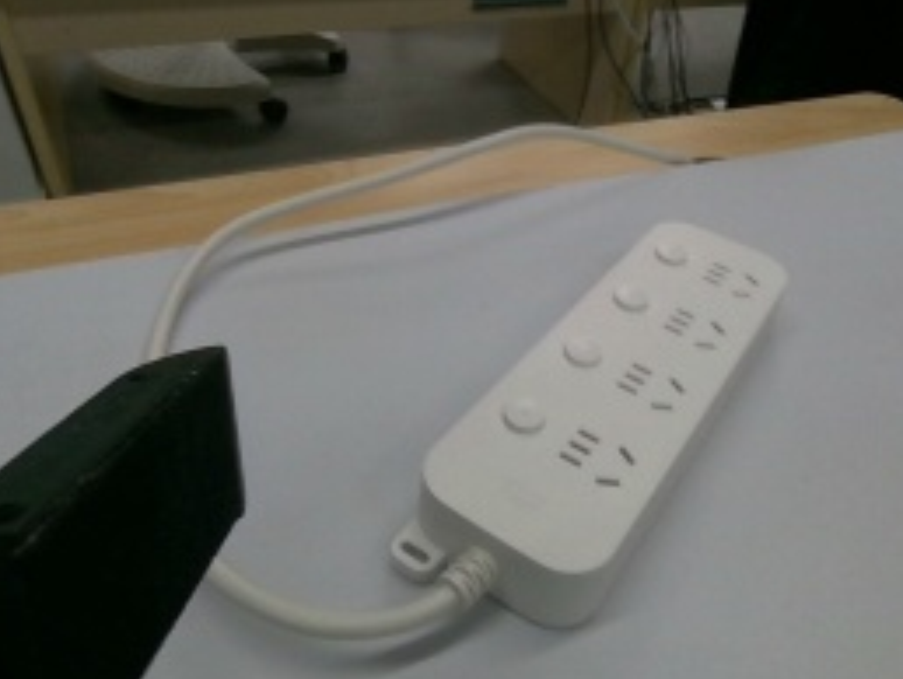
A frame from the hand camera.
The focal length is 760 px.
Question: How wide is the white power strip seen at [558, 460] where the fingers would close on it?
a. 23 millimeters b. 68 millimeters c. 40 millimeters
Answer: b

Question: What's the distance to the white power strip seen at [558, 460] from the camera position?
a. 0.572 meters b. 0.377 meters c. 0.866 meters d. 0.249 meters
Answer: d

